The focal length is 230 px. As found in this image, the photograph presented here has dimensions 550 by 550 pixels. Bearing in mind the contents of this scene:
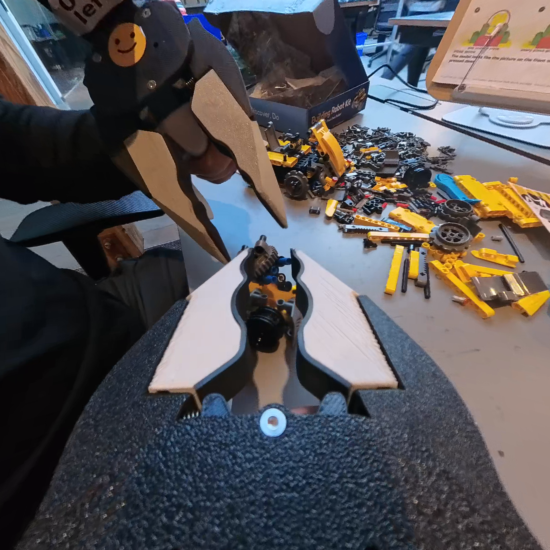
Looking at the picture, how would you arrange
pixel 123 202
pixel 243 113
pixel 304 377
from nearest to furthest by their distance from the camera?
pixel 304 377 → pixel 243 113 → pixel 123 202

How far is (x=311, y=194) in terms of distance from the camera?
0.350m

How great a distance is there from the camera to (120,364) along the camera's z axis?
68 mm

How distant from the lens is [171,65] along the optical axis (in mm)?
138

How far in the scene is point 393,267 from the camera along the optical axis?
0.244 m

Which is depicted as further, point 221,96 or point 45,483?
point 45,483

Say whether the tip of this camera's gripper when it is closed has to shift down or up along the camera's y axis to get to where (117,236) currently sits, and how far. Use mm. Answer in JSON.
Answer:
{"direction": "up", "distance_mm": 175}

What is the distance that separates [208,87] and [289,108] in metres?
0.408

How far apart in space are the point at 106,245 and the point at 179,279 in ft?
3.333

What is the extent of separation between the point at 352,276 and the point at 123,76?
241 millimetres

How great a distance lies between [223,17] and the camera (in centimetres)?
50.0

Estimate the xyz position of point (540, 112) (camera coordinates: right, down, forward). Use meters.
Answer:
(0.432, -0.264, 0.375)

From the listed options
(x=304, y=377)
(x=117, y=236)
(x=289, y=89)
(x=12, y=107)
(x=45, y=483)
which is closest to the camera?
(x=304, y=377)

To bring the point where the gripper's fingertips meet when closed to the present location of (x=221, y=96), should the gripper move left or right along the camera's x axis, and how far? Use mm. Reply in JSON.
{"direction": "left", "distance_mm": 32}

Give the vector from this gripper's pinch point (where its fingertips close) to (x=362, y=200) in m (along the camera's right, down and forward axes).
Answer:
(0.126, -0.093, 0.179)

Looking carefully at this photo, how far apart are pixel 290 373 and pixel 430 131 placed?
0.576 meters

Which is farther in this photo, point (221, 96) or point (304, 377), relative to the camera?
point (221, 96)

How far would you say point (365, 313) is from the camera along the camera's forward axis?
88mm

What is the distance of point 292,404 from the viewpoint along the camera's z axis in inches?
6.81

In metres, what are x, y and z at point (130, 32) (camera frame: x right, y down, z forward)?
(-0.087, -0.147, 0.140)

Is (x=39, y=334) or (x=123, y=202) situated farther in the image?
(x=123, y=202)

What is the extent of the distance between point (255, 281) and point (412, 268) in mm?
179

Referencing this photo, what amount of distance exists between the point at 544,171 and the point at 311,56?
1.552ft

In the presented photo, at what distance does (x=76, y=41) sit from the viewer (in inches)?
172.77

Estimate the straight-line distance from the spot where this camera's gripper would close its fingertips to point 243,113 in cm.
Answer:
8.6

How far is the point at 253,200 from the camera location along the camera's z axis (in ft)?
1.166

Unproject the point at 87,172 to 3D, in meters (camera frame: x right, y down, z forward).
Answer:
(-0.207, -0.114, 0.255)
